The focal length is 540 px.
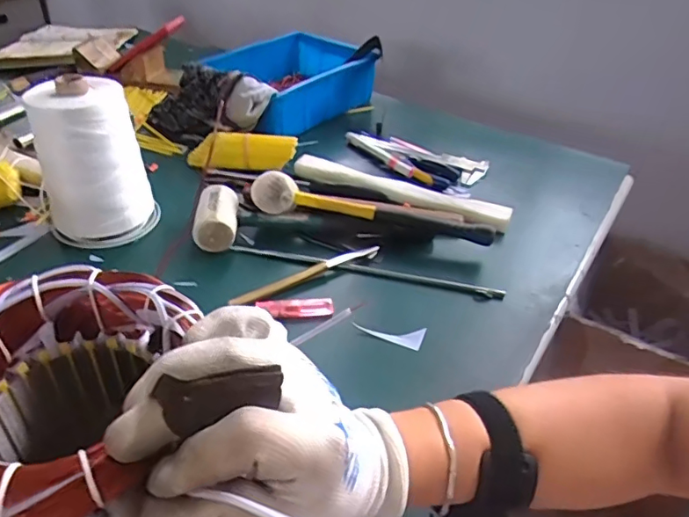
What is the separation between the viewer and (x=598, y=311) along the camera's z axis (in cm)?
135.2

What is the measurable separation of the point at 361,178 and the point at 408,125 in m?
0.332

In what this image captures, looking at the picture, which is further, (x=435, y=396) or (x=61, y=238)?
(x=61, y=238)

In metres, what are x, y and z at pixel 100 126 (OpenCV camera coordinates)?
(-0.256, -0.139, 0.557)

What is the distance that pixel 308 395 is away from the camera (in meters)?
0.230

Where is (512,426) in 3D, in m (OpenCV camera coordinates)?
(0.096, 0.097, 0.309)

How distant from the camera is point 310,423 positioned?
21.6 centimetres

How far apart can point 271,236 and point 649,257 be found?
99.2cm

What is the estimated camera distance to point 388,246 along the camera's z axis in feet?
2.089

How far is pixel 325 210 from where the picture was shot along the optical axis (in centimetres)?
64.9

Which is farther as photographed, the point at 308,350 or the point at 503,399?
the point at 308,350

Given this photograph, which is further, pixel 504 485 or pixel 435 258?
pixel 435 258

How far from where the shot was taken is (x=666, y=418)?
0.321m

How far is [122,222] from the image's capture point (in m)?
0.620

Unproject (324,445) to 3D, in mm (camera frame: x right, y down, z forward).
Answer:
(-8, 74, 211)

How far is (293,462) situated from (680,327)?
138.8 centimetres

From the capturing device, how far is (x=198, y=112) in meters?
0.854

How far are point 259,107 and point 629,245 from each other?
35.87 inches

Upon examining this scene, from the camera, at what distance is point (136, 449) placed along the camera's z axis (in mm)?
197

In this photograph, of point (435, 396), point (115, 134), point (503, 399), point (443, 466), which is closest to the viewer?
point (443, 466)

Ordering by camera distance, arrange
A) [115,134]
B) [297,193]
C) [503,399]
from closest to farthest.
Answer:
1. [503,399]
2. [115,134]
3. [297,193]

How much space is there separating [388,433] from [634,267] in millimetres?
1184

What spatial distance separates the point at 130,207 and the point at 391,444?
0.469m
